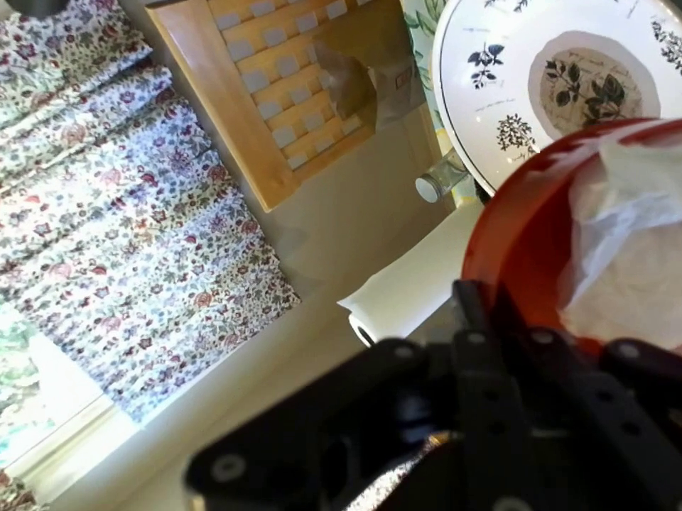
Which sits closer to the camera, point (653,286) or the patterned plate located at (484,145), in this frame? Point (653,286).
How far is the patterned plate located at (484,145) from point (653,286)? 0.53 metres.
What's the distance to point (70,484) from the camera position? 1.98 metres.
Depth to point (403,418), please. 0.12 metres.
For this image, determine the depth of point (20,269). 1.57 metres.
